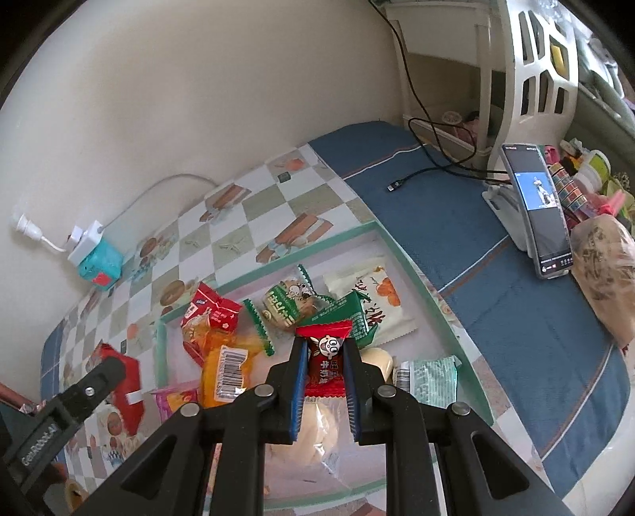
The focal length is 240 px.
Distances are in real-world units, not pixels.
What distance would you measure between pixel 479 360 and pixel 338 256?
0.606ft

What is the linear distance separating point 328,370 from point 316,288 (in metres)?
0.155

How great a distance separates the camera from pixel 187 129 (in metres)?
0.324

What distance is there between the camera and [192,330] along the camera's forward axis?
8.64 inches

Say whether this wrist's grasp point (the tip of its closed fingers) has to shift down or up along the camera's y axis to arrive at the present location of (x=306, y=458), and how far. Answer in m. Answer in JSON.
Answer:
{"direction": "down", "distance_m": 0.092}

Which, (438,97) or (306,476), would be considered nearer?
(306,476)

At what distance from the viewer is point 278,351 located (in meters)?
0.225

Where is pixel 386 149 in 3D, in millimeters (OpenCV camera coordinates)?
(112, -226, 370)

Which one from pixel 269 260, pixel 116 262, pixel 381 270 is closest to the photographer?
pixel 381 270

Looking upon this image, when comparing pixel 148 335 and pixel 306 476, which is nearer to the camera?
pixel 306 476

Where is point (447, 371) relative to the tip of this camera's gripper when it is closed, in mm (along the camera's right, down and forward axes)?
(97, 35, 33)

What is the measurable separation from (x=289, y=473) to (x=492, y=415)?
17.7 centimetres

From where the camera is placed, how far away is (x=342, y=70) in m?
0.345

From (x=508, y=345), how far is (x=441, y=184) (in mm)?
234

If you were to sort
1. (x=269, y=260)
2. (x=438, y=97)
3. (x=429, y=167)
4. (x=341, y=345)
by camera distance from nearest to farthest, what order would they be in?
(x=341, y=345), (x=269, y=260), (x=429, y=167), (x=438, y=97)

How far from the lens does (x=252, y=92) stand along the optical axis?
327 mm

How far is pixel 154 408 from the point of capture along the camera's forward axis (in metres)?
0.225

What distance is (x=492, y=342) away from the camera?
0.607ft

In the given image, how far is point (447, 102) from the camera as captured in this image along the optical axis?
0.448 metres

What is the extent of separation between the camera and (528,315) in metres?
0.183

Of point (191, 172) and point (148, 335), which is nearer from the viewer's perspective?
point (148, 335)

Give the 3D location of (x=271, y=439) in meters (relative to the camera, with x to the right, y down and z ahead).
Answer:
(-0.015, 0.048, 0.061)

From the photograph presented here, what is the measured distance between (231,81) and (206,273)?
332mm

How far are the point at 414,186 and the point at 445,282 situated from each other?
155mm

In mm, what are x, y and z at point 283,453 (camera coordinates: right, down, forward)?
(-27, 127, 145)

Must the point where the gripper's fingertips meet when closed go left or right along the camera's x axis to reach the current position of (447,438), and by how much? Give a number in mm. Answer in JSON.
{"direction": "right", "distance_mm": 38}

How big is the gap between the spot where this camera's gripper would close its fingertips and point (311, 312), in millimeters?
96
